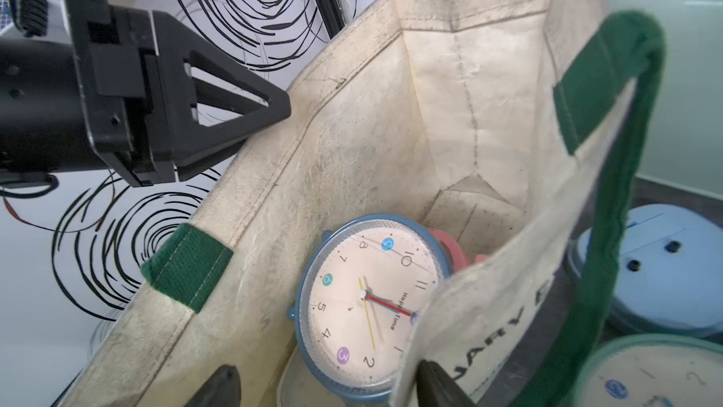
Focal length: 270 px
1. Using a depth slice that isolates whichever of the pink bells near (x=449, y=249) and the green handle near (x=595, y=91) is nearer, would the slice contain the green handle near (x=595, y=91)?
Yes.
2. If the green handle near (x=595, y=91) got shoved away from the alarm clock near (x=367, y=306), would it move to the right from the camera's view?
Yes.
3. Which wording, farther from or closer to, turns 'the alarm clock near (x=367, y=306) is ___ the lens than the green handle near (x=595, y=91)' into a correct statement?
Farther from.
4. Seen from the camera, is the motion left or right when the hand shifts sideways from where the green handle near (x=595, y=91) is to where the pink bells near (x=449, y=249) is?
Left.
